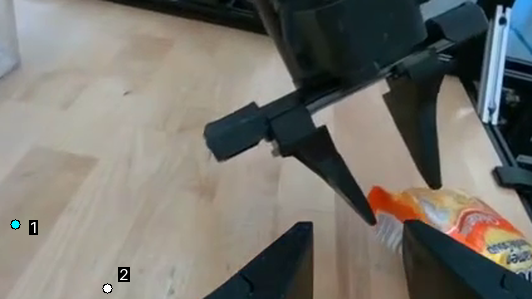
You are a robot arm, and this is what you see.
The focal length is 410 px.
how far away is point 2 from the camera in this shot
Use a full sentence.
Looking through the camera, point 2 is about 24.7 cm away.
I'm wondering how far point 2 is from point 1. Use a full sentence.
Point 1 and point 2 are 7.7 cm apart.
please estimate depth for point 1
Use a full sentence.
Point 1 has a depth from the camera of 27.4 cm.
